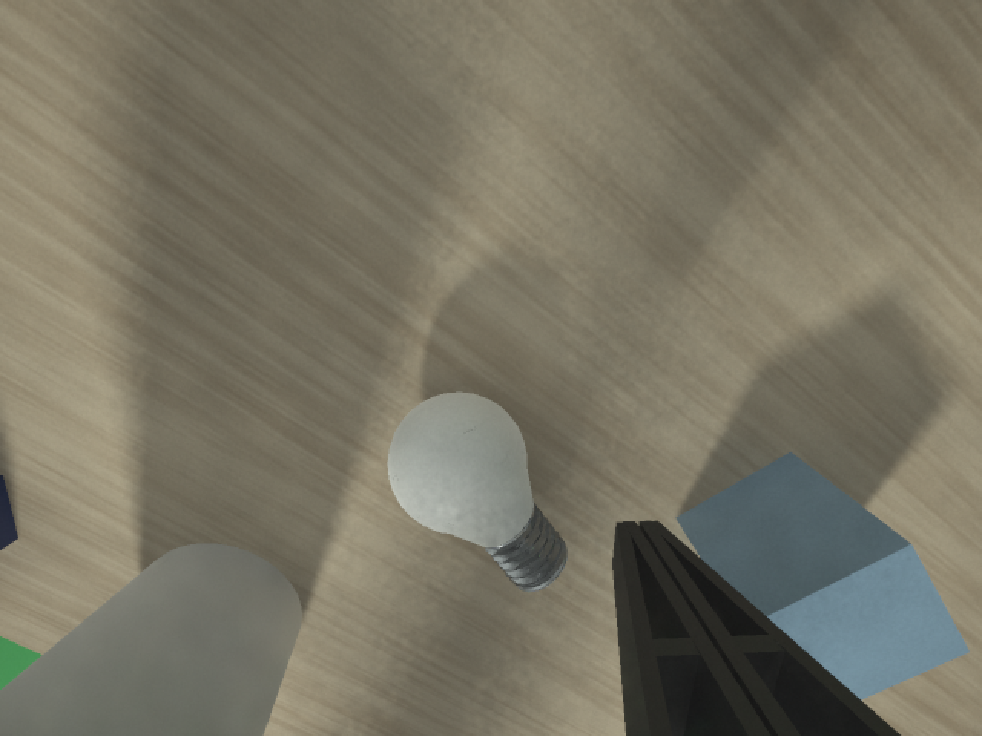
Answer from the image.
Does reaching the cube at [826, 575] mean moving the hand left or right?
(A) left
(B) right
B
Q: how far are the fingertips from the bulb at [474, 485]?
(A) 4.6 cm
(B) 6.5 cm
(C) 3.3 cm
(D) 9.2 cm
C
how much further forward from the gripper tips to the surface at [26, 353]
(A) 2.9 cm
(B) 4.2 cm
B
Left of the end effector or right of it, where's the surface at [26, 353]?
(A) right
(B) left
B
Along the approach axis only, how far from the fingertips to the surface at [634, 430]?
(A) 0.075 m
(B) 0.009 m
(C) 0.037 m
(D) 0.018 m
C
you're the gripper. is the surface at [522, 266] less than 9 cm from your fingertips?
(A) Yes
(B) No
A
